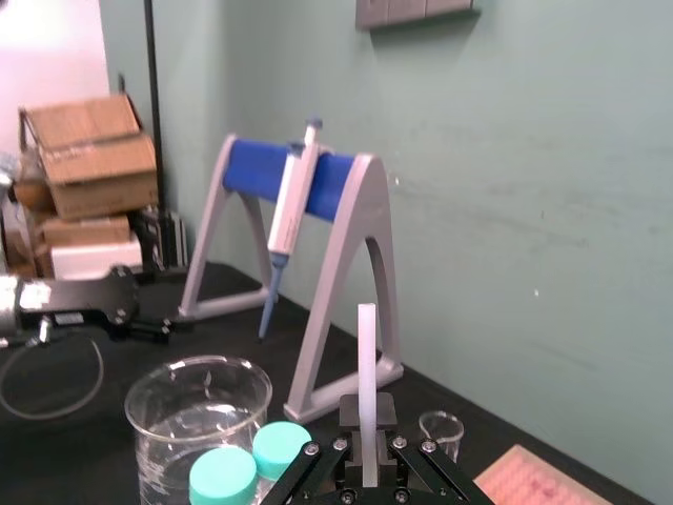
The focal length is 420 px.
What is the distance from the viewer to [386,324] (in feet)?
1.624

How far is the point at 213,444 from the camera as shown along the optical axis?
244 millimetres

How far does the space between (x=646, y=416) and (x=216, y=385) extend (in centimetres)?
60.2

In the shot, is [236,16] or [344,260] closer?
[344,260]

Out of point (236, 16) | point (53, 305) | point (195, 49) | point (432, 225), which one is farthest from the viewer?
point (195, 49)

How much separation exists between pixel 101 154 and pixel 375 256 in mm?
1568

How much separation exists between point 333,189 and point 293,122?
714mm

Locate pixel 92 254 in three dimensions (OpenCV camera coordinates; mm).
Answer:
(-951, -19, 1572)

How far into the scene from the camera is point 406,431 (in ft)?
1.416

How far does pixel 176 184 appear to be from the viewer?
68.90 inches

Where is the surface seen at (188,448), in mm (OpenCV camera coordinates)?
(-89, 111, 241)

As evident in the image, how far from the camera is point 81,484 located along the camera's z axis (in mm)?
342

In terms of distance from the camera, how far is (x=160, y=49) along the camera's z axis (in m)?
1.647

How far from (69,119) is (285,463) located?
178.6cm

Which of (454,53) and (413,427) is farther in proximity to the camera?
(454,53)

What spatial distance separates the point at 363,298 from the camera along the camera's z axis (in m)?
0.975

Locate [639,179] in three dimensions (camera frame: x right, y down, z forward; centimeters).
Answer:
(39.6, -10.6, 54.3)

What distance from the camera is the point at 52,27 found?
6.762ft

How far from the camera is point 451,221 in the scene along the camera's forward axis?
2.524 ft

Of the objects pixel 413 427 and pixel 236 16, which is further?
pixel 236 16

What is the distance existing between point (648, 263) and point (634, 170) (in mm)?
125

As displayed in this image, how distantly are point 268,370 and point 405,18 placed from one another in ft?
2.082

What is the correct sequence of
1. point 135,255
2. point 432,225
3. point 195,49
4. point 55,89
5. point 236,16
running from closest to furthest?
1. point 432,225
2. point 236,16
3. point 195,49
4. point 135,255
5. point 55,89
